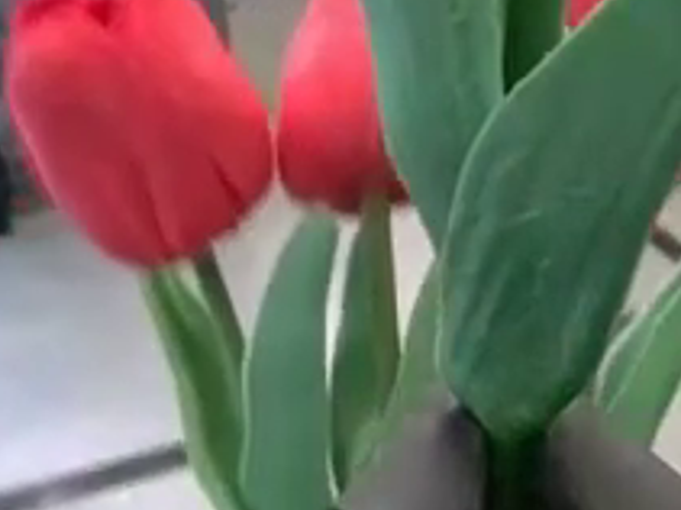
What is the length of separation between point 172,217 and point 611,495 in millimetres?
98

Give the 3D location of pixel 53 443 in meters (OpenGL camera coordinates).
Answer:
(-0.529, -0.350, -1.974)

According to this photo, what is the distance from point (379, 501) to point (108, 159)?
0.093 meters

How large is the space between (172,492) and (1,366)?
59.9 centimetres

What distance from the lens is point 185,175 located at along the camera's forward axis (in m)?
0.158

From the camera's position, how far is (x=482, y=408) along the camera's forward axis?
0.308ft

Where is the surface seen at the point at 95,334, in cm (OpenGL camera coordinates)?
(-52.4, -17.0, -228.8)

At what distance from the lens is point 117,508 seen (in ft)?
5.927

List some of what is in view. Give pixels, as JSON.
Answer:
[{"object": "leaves", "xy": [608, 150]}]

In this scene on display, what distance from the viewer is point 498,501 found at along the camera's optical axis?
90mm

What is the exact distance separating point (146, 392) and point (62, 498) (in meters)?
0.311

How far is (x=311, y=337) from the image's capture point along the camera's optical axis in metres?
0.168

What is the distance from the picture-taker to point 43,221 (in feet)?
9.128

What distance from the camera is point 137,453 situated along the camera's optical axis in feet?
6.335

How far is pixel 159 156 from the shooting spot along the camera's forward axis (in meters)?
0.155
